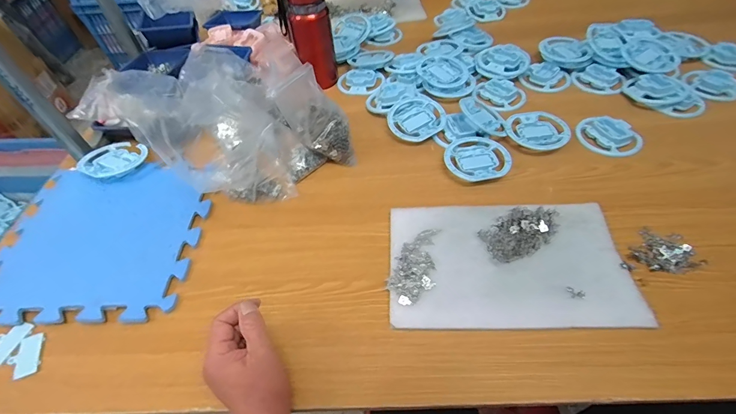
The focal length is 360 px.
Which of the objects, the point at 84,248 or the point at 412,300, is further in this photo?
the point at 84,248

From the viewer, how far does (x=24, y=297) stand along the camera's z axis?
48.9 centimetres

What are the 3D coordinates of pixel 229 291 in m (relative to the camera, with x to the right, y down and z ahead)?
(-0.189, 0.114, 0.492)

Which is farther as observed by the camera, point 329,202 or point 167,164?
point 167,164

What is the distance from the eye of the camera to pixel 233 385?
347mm

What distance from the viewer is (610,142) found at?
24.33 inches

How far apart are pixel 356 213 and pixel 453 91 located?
35.4cm

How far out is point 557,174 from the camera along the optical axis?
1.939ft

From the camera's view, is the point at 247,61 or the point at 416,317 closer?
the point at 416,317

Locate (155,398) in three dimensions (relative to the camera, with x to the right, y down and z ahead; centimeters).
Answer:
(-24.4, 22.0, 41.7)

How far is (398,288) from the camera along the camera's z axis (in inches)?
18.45

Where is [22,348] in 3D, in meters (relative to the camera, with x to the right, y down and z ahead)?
(-0.435, 0.178, 0.456)

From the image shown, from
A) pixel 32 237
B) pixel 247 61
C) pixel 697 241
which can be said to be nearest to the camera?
pixel 697 241

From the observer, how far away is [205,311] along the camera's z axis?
0.475 meters

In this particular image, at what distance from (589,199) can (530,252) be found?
0.164 meters

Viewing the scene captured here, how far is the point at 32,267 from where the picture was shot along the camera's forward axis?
0.520 metres

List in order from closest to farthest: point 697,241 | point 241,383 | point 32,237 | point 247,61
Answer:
point 241,383, point 697,241, point 32,237, point 247,61

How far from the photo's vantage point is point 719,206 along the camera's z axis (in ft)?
1.777

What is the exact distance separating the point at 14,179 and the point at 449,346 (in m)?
2.005

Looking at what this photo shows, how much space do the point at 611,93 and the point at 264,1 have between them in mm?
1048

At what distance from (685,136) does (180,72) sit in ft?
3.167

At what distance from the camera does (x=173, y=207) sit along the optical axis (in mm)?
583

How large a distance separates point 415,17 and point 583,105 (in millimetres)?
558
